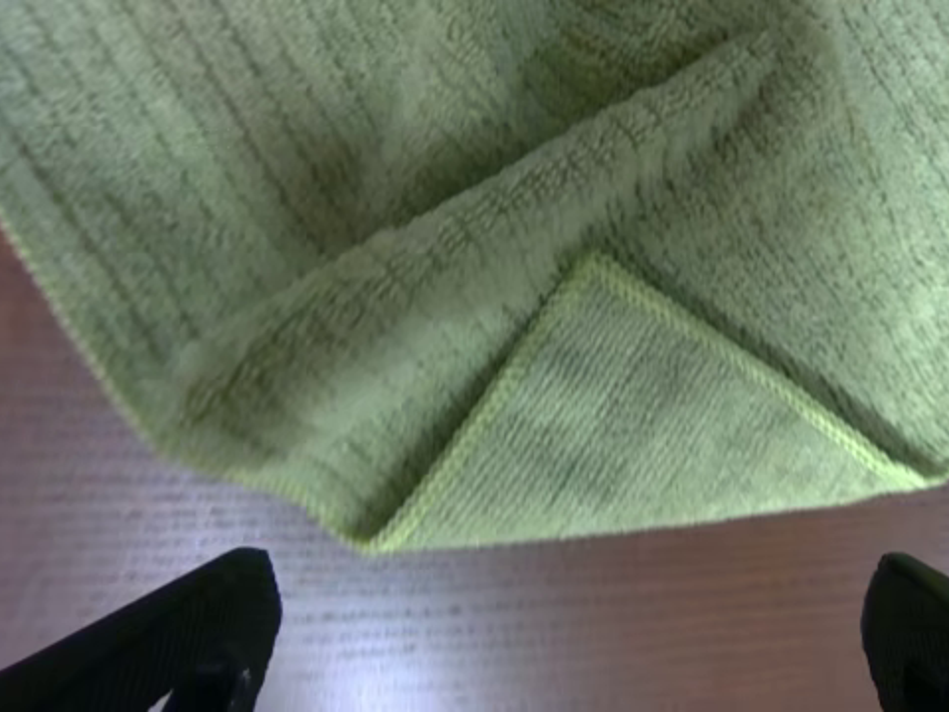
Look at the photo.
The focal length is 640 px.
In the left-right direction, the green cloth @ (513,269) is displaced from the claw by 1.0 centimeters to the left.
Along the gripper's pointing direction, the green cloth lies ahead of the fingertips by 5.5 centimeters.
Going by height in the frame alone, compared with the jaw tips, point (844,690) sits lower.
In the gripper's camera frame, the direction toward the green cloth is up.
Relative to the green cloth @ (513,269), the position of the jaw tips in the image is lower.
